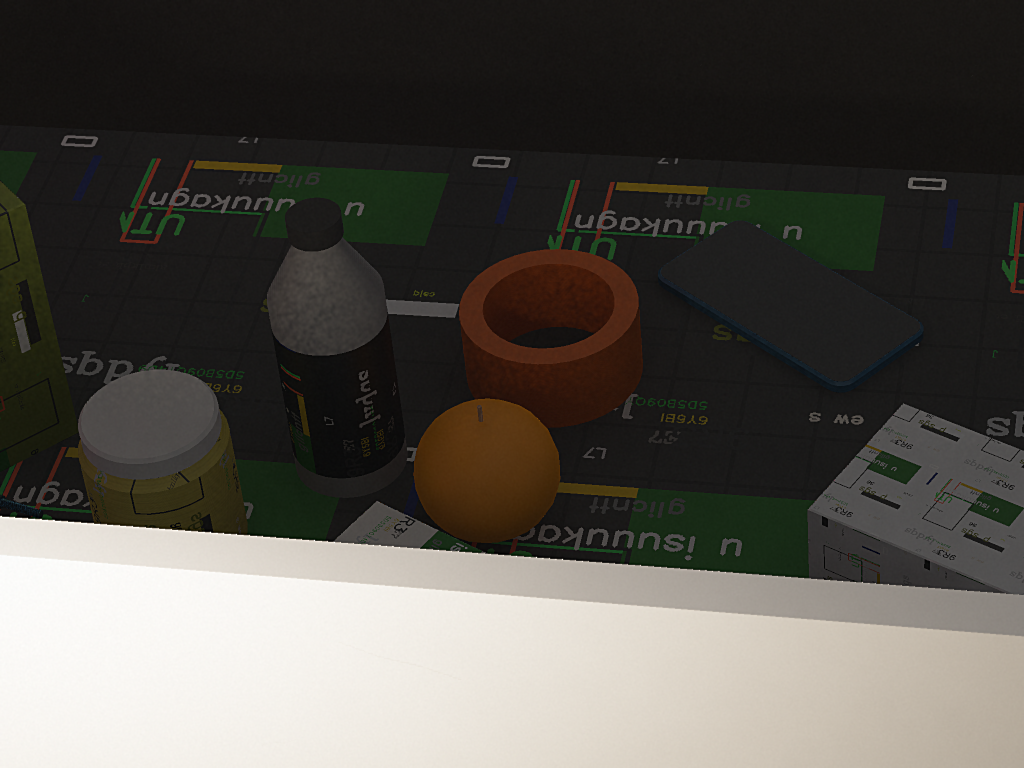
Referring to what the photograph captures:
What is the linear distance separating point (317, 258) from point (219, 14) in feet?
2.251

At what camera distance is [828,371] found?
170.8 centimetres

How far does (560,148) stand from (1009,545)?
2.655ft

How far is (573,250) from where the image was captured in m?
1.747

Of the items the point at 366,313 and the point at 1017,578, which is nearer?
the point at 1017,578

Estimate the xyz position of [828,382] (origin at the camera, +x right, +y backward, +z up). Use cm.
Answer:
(18.1, -170.3, 0.1)

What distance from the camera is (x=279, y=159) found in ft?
6.300

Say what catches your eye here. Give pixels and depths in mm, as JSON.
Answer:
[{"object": "bolt", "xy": [20, 507], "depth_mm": 1681}, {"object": "jar", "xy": [160, 456], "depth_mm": 1567}]

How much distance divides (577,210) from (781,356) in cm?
19.5

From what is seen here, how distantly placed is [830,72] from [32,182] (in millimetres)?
595

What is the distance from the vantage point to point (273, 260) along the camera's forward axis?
72.50 inches

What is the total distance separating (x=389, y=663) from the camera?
1.100 meters

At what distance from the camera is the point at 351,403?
1.629m

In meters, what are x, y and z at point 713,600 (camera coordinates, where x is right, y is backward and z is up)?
(0.071, -1.054, -0.076)

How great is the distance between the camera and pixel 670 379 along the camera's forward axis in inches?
67.99

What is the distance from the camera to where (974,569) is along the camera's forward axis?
150.4cm
